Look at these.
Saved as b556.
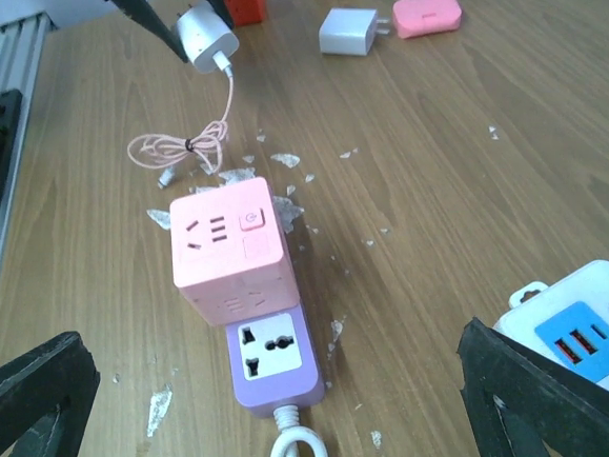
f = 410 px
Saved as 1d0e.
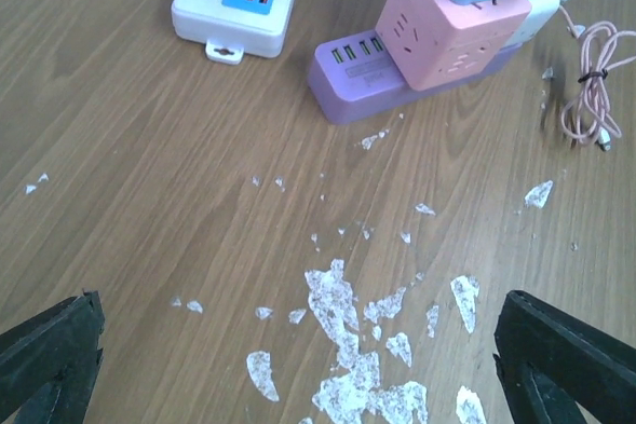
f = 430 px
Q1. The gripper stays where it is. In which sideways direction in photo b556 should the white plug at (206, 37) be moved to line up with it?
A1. Right

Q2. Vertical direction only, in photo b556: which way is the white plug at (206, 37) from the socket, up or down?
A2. Up

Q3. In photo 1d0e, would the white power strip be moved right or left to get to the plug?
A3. Right

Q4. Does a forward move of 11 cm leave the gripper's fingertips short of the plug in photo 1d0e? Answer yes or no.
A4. Yes

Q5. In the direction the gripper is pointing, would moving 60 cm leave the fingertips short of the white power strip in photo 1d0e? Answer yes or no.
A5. No

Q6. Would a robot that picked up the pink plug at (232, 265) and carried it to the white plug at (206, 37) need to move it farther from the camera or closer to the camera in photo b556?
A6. Farther

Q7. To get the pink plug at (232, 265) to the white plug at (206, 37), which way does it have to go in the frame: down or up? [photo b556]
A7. Up

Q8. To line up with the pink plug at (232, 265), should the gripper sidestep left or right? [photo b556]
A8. Left

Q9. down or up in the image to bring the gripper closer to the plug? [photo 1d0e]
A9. Up

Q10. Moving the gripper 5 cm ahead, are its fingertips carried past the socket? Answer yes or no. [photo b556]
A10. No

